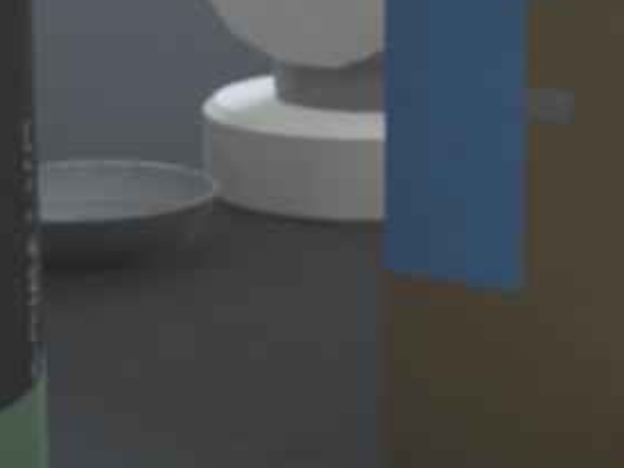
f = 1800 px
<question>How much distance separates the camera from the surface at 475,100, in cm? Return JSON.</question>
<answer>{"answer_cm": 35.4}</answer>
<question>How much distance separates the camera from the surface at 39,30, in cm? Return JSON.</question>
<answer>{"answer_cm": 106.6}</answer>
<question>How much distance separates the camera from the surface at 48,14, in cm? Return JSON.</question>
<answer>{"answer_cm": 113.6}</answer>
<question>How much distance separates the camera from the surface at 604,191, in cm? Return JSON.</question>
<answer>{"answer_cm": 34.2}</answer>
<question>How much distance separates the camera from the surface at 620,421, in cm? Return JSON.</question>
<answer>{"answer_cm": 35.0}</answer>
